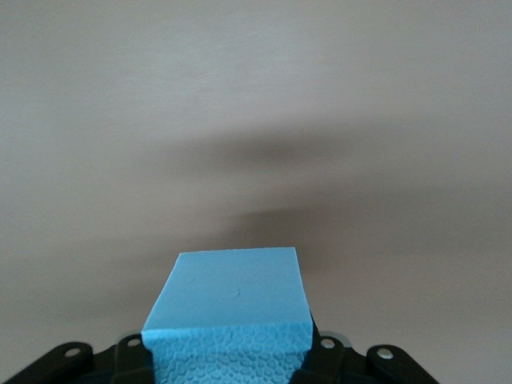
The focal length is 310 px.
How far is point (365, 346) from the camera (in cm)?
29.5
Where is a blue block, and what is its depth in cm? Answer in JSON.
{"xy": [230, 320], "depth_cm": 11.2}
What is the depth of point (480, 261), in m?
0.27
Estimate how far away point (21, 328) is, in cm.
28.3
